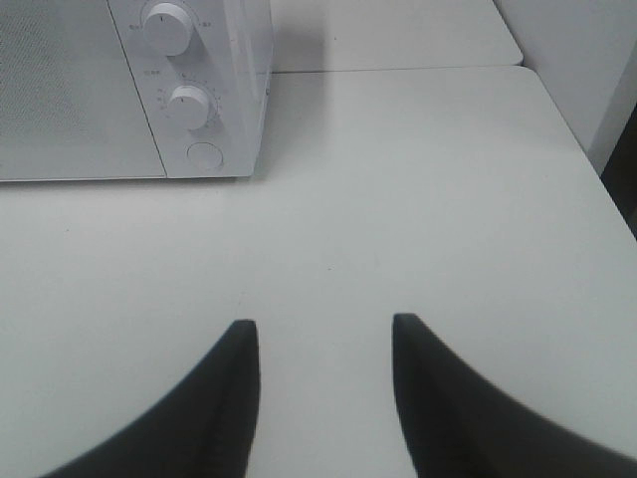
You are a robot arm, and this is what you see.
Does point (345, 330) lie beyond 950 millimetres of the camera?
No.
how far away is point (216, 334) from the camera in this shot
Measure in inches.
16 inches from the camera.
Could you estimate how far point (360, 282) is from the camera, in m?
The depth is 0.45 metres.
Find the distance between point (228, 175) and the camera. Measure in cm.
Point (228, 175) sits about 53 centimetres away.
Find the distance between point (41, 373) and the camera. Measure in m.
0.40 metres.
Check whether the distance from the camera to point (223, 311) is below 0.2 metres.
No.
